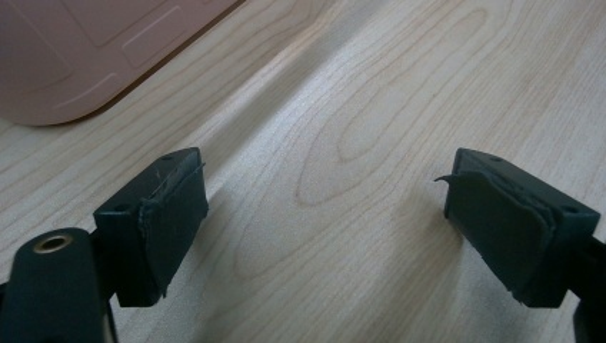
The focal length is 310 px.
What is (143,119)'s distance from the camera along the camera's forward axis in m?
0.118

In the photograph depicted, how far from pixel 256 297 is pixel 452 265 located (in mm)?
61

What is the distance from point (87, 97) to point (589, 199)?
0.180m

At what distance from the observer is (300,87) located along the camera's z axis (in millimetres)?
125

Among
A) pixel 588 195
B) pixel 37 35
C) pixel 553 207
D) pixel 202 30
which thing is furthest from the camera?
pixel 202 30

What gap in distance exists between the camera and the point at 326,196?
4.16 inches

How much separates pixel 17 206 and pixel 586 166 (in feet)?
0.653

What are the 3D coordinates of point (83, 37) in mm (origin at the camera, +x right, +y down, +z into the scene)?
(-68, -42, 96)

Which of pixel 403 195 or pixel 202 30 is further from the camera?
pixel 202 30

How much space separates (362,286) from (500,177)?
49 mm

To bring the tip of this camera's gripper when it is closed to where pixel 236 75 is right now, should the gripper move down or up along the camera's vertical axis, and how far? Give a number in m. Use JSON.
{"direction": "up", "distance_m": 0.042}

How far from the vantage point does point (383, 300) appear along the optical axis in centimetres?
9.2

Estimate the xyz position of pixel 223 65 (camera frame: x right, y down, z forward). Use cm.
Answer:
(-3.3, -4.5, 13.0)

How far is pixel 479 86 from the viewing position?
4.99 inches

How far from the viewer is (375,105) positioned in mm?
122

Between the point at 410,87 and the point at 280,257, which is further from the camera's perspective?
the point at 410,87

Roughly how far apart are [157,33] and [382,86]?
0.089 meters

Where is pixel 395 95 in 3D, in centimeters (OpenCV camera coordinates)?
(3.7, -3.1, 12.4)

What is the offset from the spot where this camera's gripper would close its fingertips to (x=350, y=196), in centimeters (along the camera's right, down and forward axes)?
(0.6, 0.6, -0.6)

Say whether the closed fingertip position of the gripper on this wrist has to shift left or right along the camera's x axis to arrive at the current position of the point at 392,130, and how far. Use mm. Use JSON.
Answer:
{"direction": "right", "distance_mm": 24}

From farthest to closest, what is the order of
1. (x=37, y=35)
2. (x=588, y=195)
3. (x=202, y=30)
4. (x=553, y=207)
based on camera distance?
(x=202, y=30) > (x=588, y=195) > (x=37, y=35) > (x=553, y=207)

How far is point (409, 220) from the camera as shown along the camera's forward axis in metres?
0.102

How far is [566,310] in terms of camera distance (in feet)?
0.272

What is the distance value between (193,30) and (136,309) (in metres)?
0.107

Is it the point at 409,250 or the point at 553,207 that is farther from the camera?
the point at 409,250

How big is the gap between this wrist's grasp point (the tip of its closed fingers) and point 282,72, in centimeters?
5.0

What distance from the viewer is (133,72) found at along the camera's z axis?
117 millimetres
